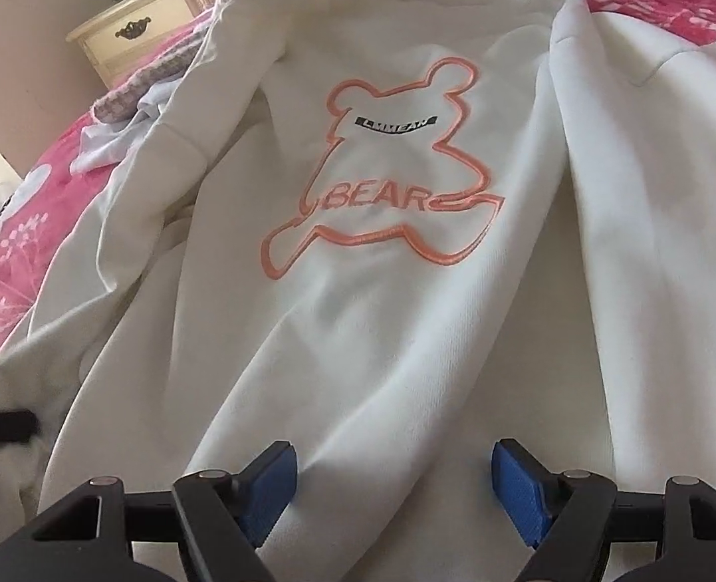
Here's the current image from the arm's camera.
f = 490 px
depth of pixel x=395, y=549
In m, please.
0.135 m
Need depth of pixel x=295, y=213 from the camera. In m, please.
0.257 m
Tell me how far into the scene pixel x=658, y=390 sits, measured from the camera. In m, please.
0.134 m
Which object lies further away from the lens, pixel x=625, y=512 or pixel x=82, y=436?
pixel x=82, y=436
